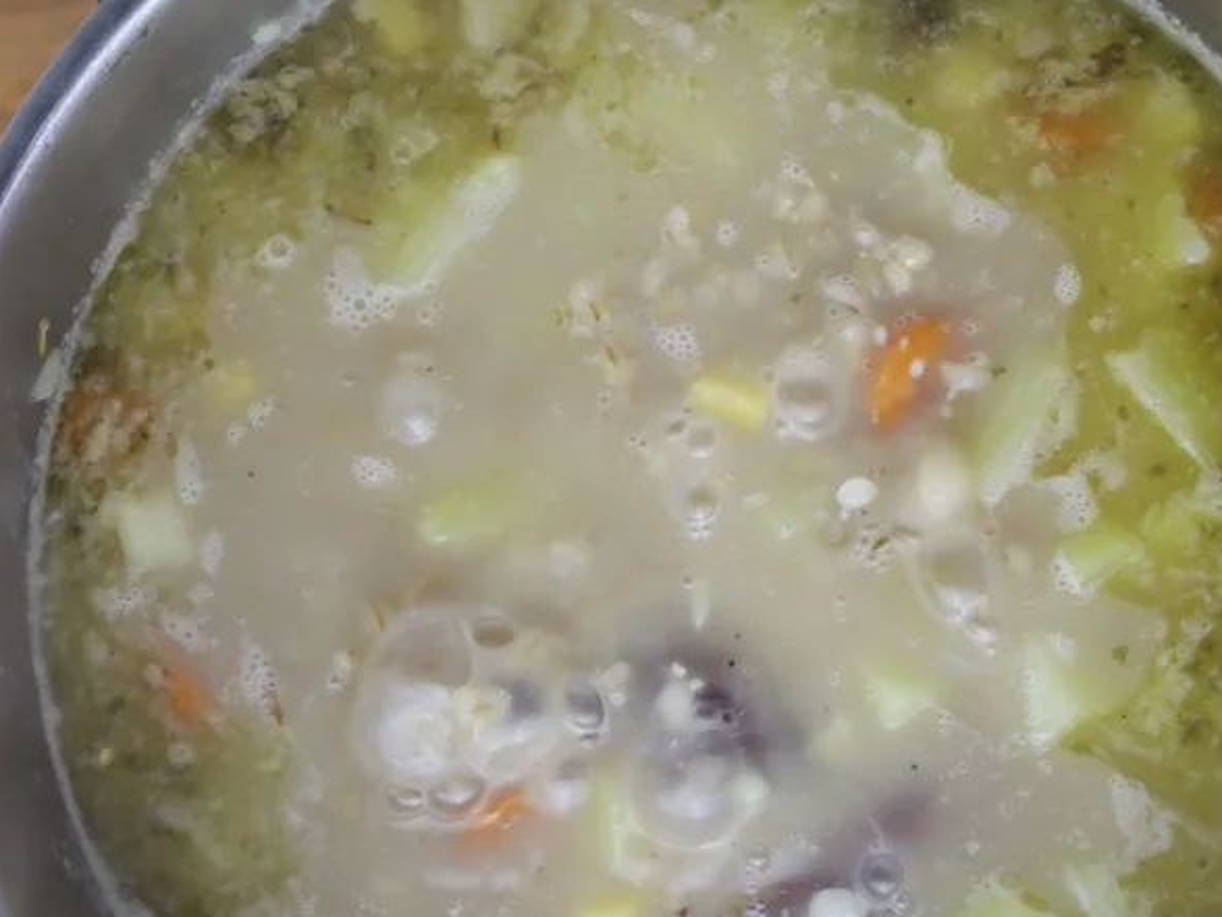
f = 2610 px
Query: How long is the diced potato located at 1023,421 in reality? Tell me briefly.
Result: Roughly 36mm at its longest.
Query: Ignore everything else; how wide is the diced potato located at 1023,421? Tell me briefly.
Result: Roughly 19mm.
